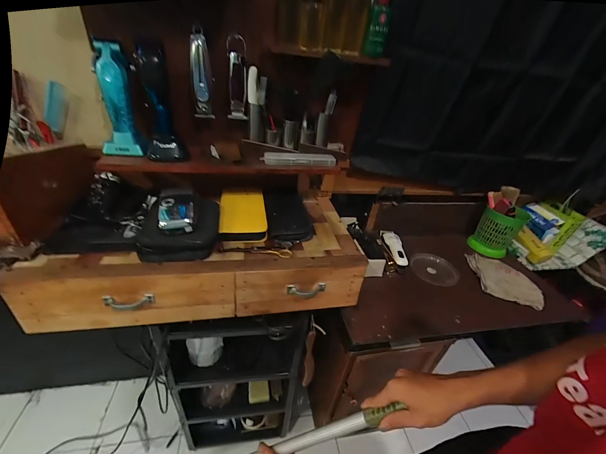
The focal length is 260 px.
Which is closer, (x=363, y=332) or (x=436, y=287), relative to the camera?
(x=363, y=332)

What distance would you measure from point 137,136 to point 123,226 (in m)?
0.187

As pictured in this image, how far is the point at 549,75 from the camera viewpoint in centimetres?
63.2

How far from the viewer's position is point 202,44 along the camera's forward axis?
50.8 cm

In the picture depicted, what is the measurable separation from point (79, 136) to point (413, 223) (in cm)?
92.6

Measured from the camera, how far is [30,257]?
1.362ft

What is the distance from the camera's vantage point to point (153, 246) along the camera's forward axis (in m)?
0.422

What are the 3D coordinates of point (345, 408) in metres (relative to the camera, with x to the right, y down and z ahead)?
(0.134, 0.576, 0.830)

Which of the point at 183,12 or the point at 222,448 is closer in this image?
the point at 183,12

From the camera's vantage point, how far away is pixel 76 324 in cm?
43.6

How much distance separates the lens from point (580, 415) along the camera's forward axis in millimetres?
222

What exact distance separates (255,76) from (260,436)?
1.173m

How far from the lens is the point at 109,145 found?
1.691 feet

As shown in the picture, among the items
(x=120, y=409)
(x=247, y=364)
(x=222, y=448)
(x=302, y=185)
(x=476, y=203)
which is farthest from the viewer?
(x=120, y=409)

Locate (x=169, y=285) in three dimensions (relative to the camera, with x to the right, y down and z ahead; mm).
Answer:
(-220, 96, 430)

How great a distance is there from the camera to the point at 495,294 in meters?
0.697

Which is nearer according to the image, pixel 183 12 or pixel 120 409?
pixel 183 12

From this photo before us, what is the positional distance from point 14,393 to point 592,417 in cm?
172.9

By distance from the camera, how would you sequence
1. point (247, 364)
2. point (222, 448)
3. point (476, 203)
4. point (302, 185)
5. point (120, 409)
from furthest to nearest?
1. point (120, 409)
2. point (222, 448)
3. point (476, 203)
4. point (247, 364)
5. point (302, 185)

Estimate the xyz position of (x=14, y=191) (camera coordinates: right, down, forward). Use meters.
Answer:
(-0.475, -0.058, 0.430)

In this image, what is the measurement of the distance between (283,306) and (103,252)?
32.6 cm

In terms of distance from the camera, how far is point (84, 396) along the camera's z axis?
1.076m

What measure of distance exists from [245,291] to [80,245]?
0.946 ft
